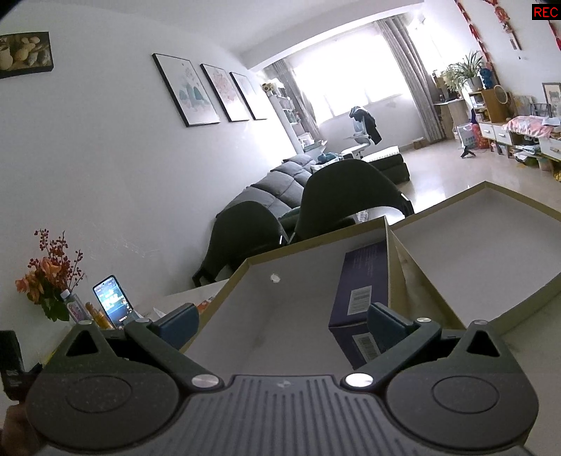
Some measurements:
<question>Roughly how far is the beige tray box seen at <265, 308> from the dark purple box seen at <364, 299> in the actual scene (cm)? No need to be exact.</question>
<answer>22 cm</answer>
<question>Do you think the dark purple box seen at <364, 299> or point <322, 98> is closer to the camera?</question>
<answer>the dark purple box seen at <364, 299></answer>
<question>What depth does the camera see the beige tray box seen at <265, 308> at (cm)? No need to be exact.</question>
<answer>44 cm</answer>
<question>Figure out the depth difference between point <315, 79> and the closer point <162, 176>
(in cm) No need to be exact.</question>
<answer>282 cm</answer>
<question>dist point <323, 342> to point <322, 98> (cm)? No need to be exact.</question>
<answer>488 cm</answer>
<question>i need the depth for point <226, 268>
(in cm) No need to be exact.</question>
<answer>145 cm</answer>
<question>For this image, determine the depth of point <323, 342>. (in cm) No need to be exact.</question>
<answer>33 cm</answer>
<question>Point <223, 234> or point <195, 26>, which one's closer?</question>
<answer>point <223, 234></answer>
